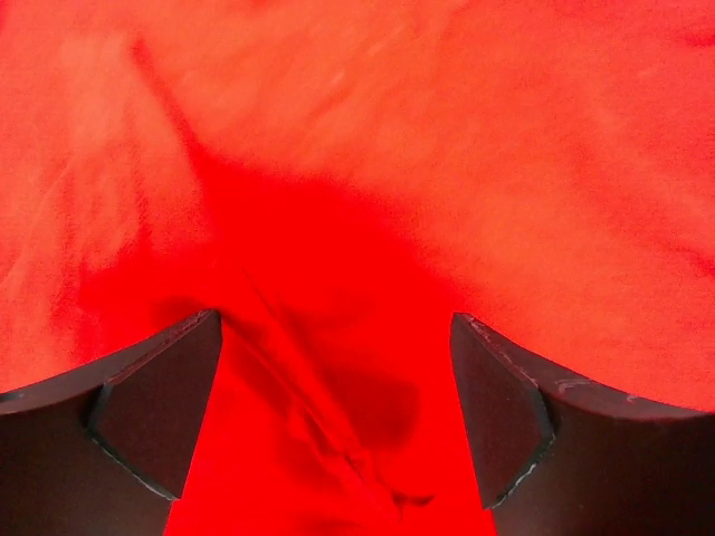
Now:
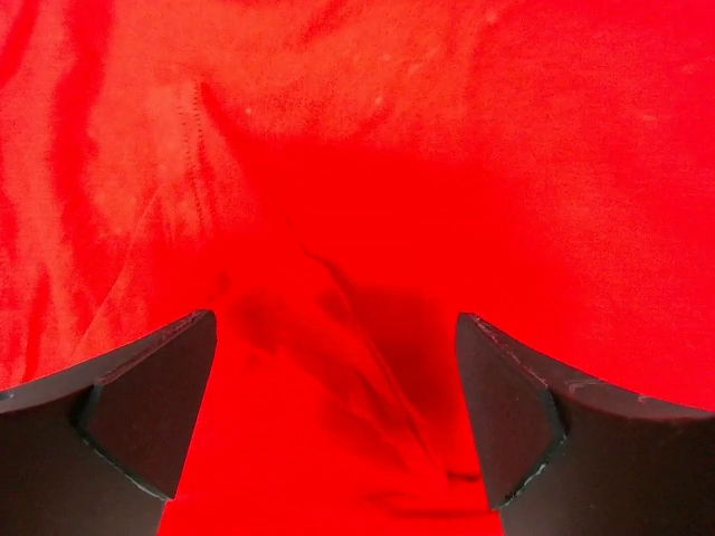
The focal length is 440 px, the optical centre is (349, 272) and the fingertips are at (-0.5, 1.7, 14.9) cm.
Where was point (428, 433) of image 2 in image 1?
[371, 460]
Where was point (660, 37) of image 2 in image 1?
[622, 38]
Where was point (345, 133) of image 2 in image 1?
[298, 114]
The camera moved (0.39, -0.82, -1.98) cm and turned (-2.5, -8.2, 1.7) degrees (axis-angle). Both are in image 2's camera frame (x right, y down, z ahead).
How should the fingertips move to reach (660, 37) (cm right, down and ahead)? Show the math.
Same point in image 1: (622, 38)
Lens distortion: small
With the camera's turn undone = (622, 38) rotated by (2.5, 8.2, -1.7) degrees = (719, -25)
Disparity in y = -25 - 37 = -62 px
Pixels from centre = -25 - 272 = -297 px
Depth = (focal length * move down - pixels from centre * move ahead) / disparity = (440 * (-0.82) - (-297) * (-1.98)) / (-62) = (-360.8 - 588.06) / (-62) = -948.86 / (-62) = 15.3 cm
Right of the camera: about 11.0 cm
Down from the camera: about -8.3 cm
Offset = (right, down, depth) - fingertips = (11.0, -8.3, 15.3) - (-0.5, 1.7, 14.9) = (11.5, -10.0, 0.4) cm
Is that point where the fingertips would close? no
